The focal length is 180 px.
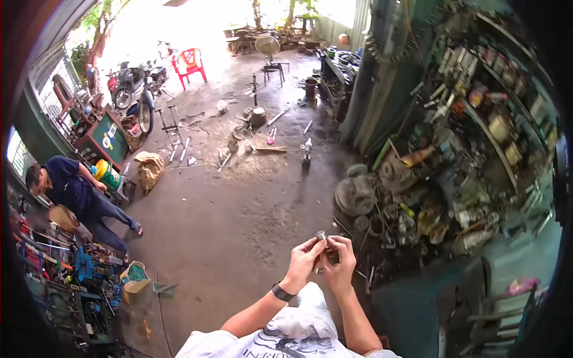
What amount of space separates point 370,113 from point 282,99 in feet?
4.240

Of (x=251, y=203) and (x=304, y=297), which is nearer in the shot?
(x=304, y=297)

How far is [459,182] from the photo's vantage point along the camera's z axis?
0.941 m

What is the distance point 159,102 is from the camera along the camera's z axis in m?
2.395

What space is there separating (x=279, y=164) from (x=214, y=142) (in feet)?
2.720

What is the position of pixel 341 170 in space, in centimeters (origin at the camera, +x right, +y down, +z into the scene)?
(50.5, -9.2, 170.7)

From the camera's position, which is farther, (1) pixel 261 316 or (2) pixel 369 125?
(2) pixel 369 125

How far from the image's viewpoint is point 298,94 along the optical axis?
7.619 ft

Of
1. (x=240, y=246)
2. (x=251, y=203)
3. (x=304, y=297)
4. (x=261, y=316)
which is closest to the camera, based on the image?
(x=261, y=316)

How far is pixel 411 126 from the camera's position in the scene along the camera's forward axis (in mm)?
1170

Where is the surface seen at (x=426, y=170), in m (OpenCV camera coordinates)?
(1.088, -0.079, 1.141)

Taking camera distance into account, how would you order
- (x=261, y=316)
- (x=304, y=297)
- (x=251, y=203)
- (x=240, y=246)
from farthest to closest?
(x=251, y=203) > (x=240, y=246) > (x=304, y=297) > (x=261, y=316)

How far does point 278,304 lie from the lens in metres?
0.336

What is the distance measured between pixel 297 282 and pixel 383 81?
4.643 ft

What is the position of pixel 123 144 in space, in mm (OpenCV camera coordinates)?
(-2430, -526, 1829)

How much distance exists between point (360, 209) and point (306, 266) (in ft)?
3.708

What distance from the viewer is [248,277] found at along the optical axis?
1.239 m

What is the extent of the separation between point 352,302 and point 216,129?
2.185m

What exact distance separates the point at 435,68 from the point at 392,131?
81.1cm

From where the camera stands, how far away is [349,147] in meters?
1.872

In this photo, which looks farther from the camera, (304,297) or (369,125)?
(369,125)

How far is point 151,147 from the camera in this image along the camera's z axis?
1.987 metres

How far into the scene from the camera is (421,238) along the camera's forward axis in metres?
1.130
